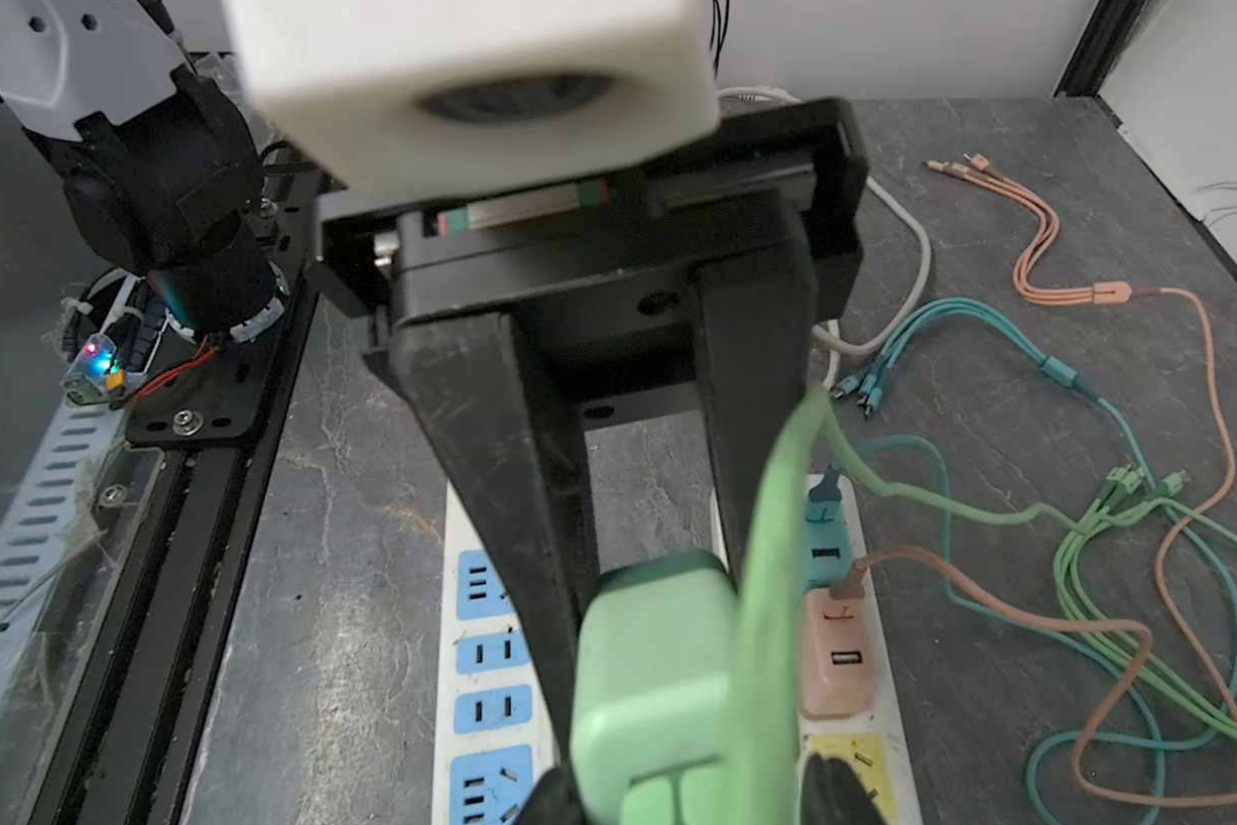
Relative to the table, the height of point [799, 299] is 27 centimetres.
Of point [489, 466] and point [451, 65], point [451, 65] is higher.
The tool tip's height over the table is 25 centimetres.
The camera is 35 centimetres above the table.
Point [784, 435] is 26 centimetres above the table.
